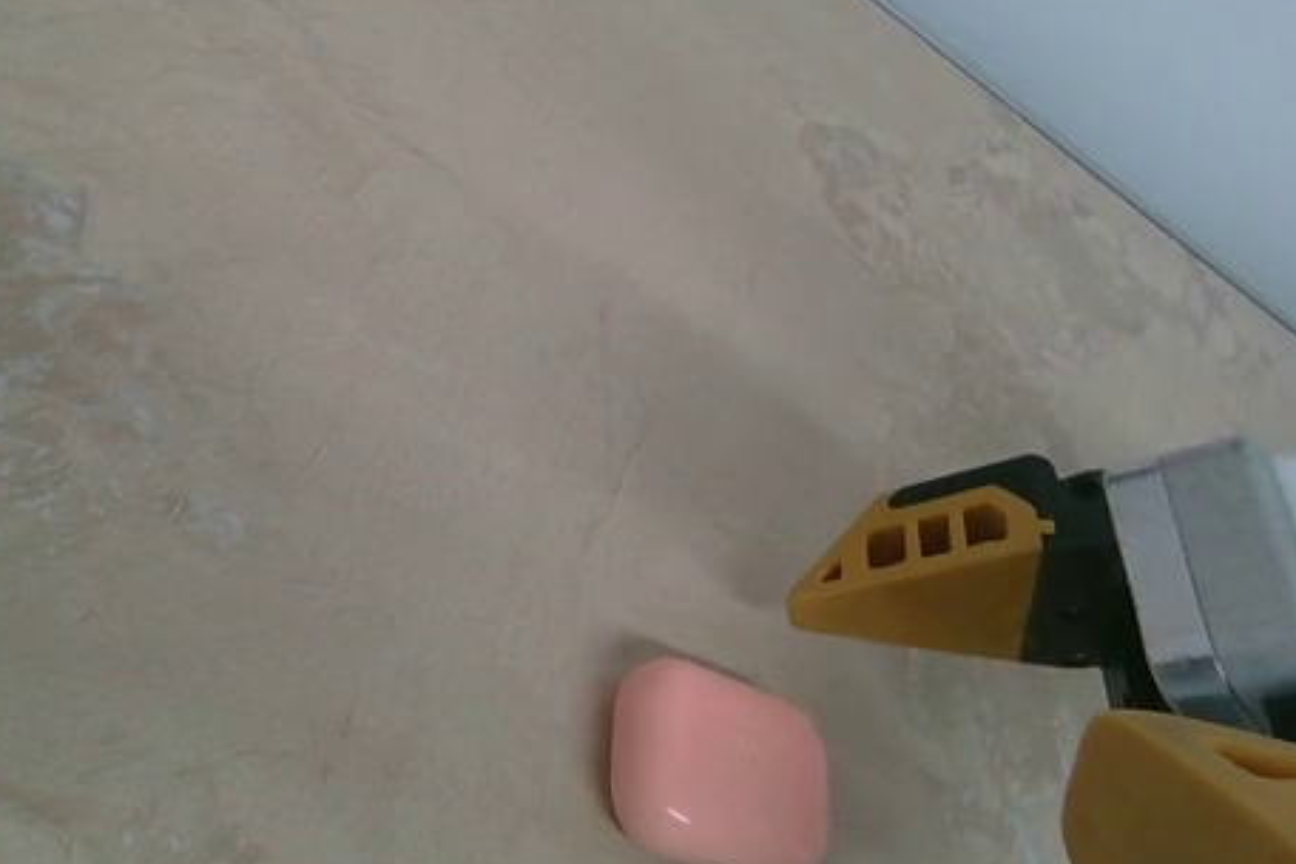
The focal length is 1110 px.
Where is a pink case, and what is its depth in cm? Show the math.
Location: (720, 785)
Opposite edges: (688, 862), (753, 689)
Span in pixels = √((753 − 688)² + (862 − 689)²) = 185 px
True span ≈ 4.3 cm
Depth = focal length × true span ÷ span in pixels = 1110 × 4.3 ÷ 185 = 25.8 cm
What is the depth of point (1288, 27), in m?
0.636
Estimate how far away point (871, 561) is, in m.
0.274
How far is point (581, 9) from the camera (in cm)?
40.2
